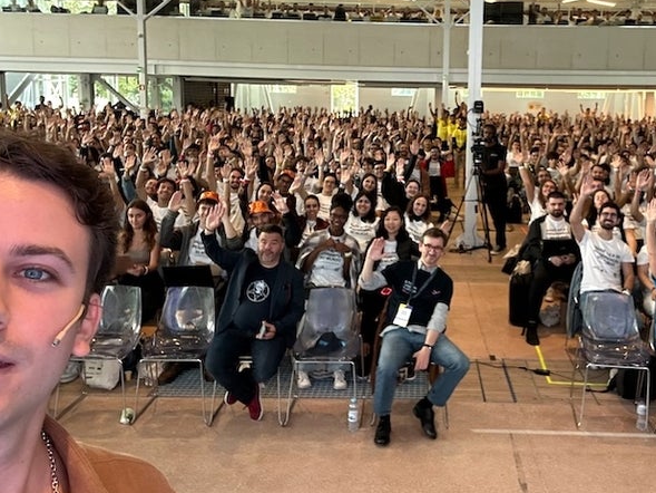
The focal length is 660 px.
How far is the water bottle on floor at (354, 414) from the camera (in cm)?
430.5
